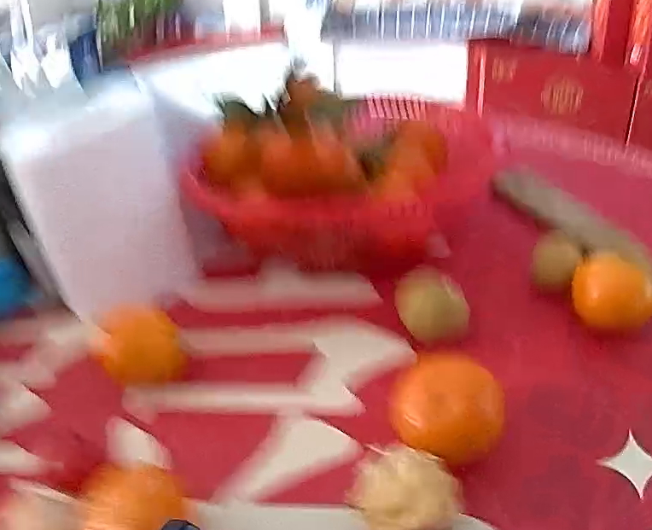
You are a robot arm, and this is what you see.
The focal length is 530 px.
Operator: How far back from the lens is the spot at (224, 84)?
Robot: 1.608 m.
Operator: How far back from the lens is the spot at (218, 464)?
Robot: 0.177 m.
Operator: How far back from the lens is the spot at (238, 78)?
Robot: 1.592 m.
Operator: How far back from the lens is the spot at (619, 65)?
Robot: 1.213 m.
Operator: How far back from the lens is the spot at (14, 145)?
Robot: 0.216 m.
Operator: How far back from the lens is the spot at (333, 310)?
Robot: 0.238 m.
